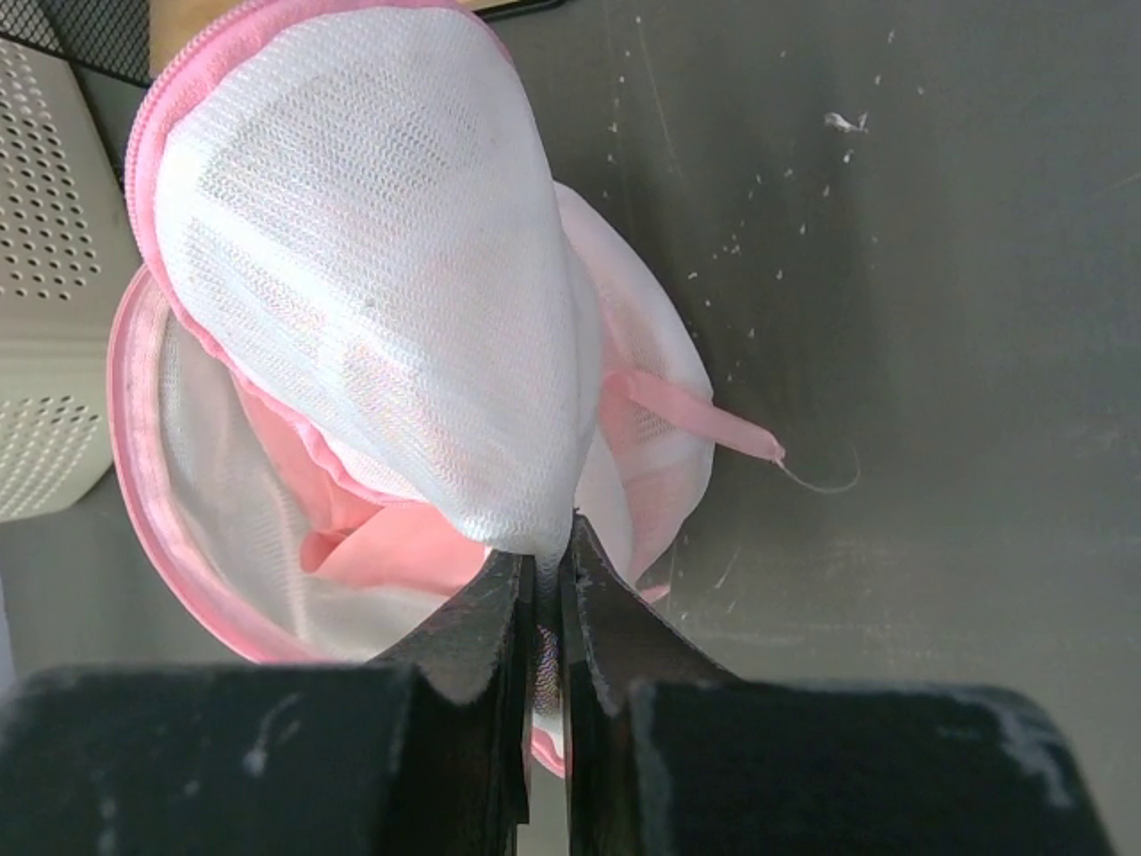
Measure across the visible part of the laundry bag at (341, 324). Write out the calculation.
Actual size ~ 8.4 cm
Edge pixels: (165, 72), (497, 548)
Size in the image = sqrt((497 - 165)**2 + (548 - 72)**2) = 580 px
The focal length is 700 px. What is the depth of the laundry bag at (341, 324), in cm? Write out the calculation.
Distance = focal length * actual size / size in the image = 700 * 8.4 / 580 = 10.1 cm
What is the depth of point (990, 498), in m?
0.201
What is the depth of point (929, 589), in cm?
21.1
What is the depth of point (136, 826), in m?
0.029
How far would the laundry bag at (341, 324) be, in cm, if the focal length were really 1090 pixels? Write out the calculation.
Distance = focal length * actual size / size in the image = 1090 * 8.4 / 580 = 15.8 cm
